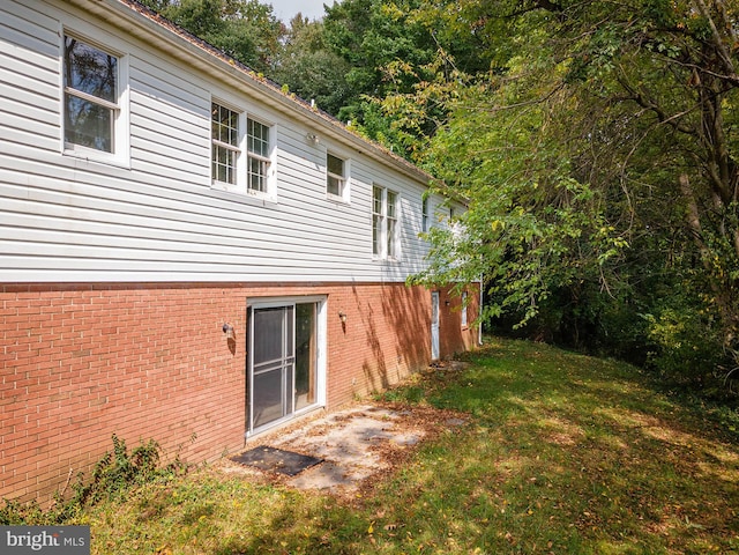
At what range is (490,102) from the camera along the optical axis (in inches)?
319

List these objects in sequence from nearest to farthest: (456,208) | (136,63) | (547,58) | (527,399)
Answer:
1. (136,63)
2. (547,58)
3. (527,399)
4. (456,208)

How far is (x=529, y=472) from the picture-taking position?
6.72 meters

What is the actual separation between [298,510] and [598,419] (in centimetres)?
777

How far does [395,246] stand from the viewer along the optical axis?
12734mm

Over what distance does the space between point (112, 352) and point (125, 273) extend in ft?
3.09

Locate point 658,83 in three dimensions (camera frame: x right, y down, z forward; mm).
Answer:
(5089, -3403, 7555)

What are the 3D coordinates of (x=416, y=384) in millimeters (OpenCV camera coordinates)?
(1372, 3133, 12594)

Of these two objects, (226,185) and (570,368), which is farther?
(570,368)

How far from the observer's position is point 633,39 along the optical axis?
575 centimetres

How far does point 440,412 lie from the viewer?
9.94m

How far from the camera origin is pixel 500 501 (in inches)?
226

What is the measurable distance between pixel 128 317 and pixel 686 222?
35.0 feet

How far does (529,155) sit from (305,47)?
1175 inches

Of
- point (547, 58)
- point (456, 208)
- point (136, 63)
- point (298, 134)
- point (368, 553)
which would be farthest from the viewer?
point (456, 208)

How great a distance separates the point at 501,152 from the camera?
859 cm

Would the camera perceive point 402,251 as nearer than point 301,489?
No

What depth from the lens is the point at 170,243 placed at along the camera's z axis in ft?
18.8

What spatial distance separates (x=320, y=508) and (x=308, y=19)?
127 feet

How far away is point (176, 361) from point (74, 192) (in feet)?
8.05

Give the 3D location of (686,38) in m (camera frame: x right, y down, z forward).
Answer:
(4.62, -3.47, 6.26)

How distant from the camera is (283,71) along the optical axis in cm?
2925
